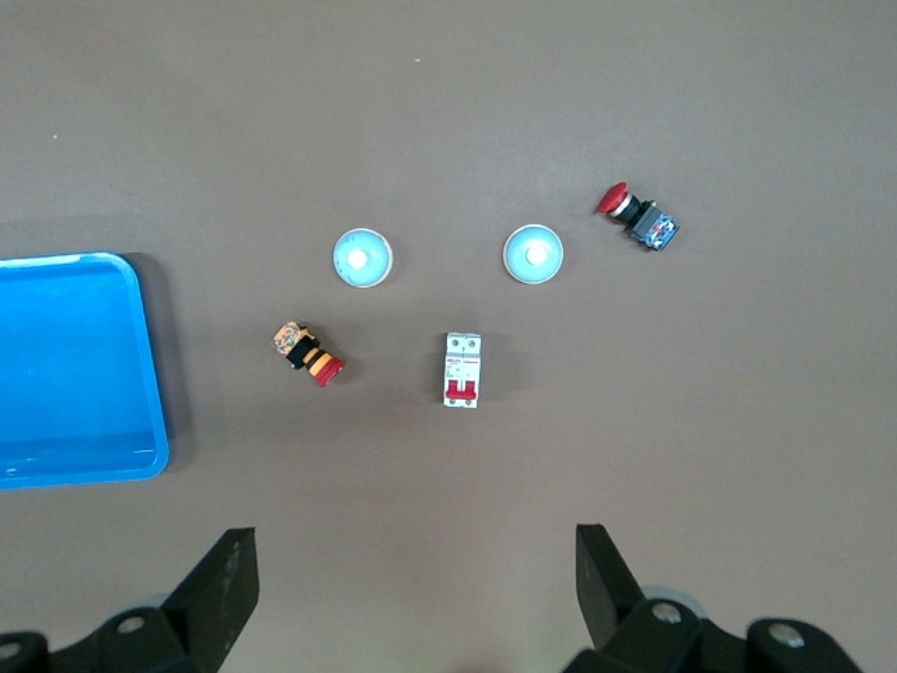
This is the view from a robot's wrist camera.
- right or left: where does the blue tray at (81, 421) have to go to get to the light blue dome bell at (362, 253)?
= right
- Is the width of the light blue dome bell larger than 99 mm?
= no
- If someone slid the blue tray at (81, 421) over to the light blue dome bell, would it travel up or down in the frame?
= up
